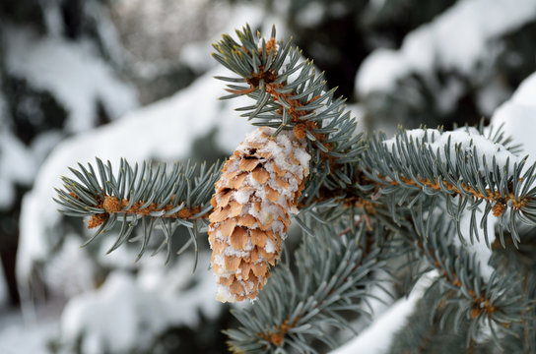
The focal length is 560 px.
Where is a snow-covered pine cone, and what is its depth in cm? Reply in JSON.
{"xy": [255, 209], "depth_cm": 24.9}
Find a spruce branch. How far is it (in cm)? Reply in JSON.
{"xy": [292, 102], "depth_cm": 25.1}
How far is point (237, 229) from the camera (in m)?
0.25
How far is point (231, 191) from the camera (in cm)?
25.4
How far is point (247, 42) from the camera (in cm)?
23.1
